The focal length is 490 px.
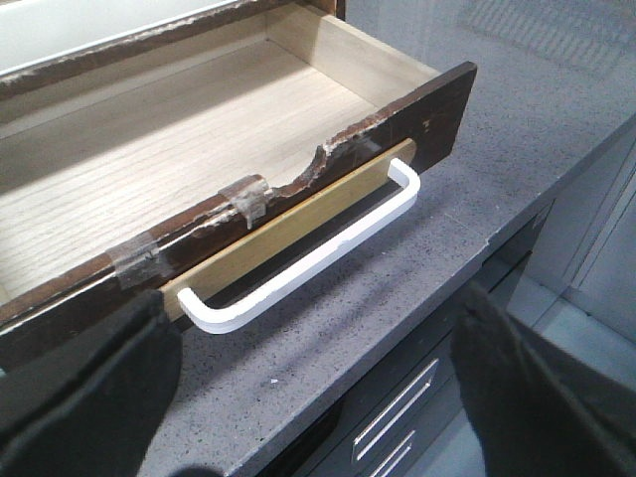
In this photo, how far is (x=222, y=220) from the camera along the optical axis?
236 millimetres

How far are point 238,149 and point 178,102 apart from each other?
81 mm

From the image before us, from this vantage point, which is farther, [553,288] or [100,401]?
[553,288]

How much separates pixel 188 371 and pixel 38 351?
0.582 feet

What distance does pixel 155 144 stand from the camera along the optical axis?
374 millimetres

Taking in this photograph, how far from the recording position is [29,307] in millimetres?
196

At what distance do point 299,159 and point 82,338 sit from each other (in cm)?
28.9

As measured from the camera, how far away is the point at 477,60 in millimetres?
699

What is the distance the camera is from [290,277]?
25.2cm

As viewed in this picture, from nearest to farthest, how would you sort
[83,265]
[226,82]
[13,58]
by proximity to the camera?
[83,265]
[13,58]
[226,82]

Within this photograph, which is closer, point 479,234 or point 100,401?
point 100,401

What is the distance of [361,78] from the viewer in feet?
1.341

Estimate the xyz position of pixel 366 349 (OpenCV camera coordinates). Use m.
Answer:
(0.037, 0.104, 0.384)

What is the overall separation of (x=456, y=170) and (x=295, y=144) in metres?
0.229

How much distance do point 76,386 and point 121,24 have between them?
0.941 ft

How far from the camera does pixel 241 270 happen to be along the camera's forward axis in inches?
10.26

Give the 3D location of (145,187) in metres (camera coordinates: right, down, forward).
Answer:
(-0.121, -0.020, 0.341)

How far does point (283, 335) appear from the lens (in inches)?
15.49

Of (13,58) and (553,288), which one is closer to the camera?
(13,58)

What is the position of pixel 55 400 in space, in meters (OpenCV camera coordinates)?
(-0.037, 0.026, 0.069)

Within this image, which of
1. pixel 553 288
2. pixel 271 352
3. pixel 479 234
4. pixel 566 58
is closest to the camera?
pixel 271 352

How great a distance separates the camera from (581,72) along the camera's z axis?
67.0 cm

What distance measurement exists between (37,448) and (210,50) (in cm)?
43.0
